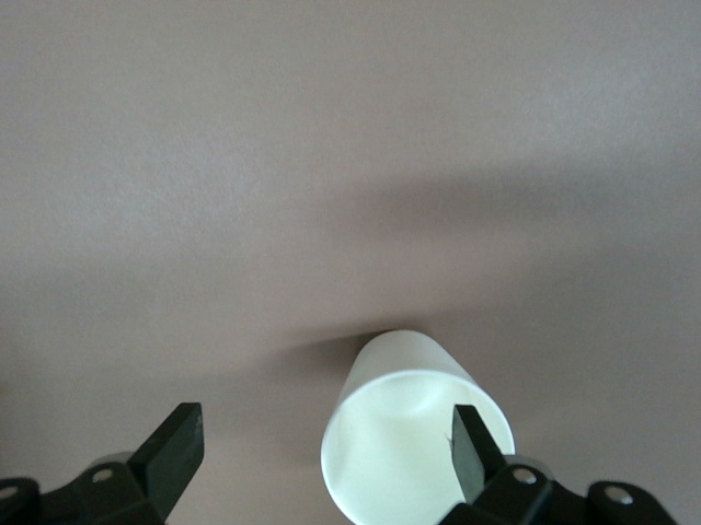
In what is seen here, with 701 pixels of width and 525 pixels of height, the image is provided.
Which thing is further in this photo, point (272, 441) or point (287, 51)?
point (272, 441)

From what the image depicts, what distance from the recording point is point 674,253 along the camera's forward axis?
0.238 m

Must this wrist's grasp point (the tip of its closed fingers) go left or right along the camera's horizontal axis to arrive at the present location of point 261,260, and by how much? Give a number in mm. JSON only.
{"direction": "left", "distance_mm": 42}

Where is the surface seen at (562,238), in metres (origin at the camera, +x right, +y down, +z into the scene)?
(0.117, -0.016, 0.237)

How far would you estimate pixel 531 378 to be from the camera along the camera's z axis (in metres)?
0.250

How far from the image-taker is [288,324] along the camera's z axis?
9.63 inches

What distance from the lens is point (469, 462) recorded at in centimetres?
12.6

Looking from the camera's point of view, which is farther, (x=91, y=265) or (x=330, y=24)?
(x=91, y=265)

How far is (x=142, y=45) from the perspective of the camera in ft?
0.722

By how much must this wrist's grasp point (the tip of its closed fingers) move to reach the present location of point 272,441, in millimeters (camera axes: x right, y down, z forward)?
(-39, 44, 93)

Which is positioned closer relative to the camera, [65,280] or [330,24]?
[330,24]

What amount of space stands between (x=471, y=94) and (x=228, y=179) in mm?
138

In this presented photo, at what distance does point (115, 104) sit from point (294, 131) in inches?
3.80

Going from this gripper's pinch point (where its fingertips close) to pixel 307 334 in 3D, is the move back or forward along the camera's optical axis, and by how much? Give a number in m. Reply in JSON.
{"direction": "forward", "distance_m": 0.081}

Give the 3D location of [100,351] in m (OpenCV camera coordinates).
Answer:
(-0.149, 0.050, 0.248)

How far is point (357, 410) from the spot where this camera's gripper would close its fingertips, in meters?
0.081

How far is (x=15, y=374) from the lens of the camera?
0.250m

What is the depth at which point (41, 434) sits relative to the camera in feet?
0.842

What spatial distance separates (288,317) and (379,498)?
10.5 cm

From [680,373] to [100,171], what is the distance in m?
0.353

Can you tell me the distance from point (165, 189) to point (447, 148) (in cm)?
15.5

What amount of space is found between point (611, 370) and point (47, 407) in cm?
33.8

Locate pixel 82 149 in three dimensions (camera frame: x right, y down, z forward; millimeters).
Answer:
(-148, -64, 229)

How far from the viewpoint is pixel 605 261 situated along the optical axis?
0.239m

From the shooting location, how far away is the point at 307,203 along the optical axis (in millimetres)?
233
